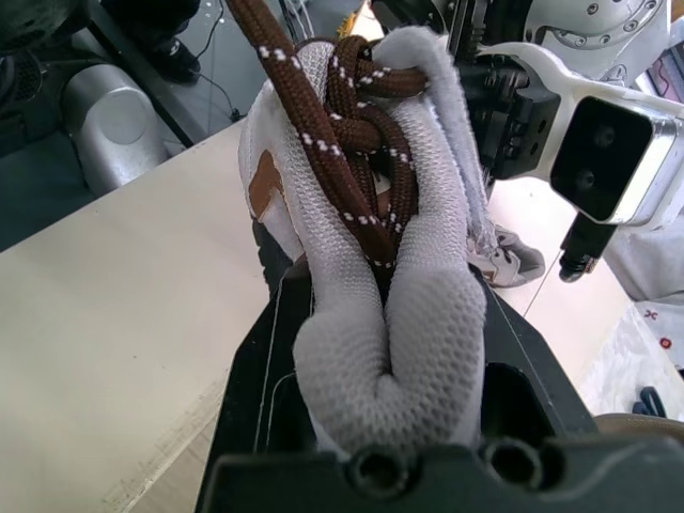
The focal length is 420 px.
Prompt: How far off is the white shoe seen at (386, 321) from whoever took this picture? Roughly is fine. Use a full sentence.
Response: The scene depth at the white shoe seen at (386, 321) is 6 cm.

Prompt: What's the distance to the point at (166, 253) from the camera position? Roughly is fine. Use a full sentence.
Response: The range from the camera to the point at (166, 253) is 32 cm.

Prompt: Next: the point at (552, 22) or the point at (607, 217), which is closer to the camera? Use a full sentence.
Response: Between the point at (552, 22) and the point at (607, 217), the one that comes first in depth is the point at (607, 217).

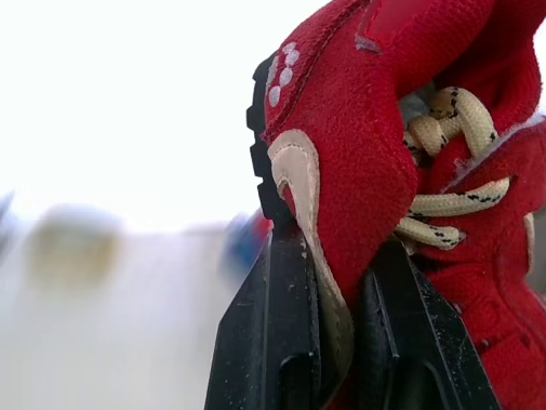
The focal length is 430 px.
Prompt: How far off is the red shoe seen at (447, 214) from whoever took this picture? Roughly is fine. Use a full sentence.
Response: The scene depth at the red shoe seen at (447, 214) is 8 cm.

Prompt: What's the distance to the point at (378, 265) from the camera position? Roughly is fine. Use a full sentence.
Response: The range from the camera to the point at (378, 265) is 7 cm.

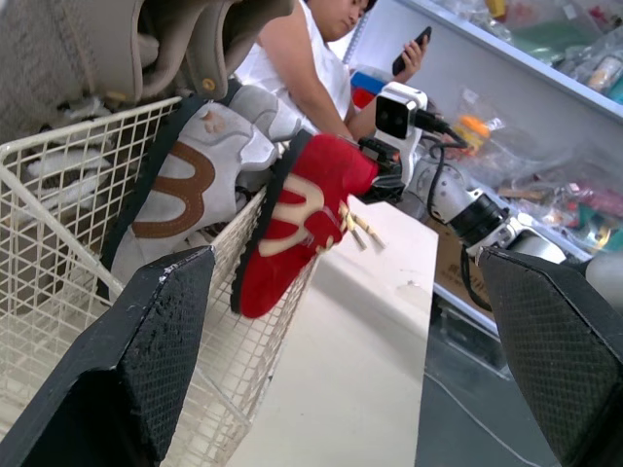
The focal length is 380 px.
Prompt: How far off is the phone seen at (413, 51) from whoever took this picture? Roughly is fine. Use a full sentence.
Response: The scene depth at the phone seen at (413, 51) is 117 cm.

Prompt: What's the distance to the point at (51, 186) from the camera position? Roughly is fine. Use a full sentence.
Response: The range from the camera to the point at (51, 186) is 20 cm.

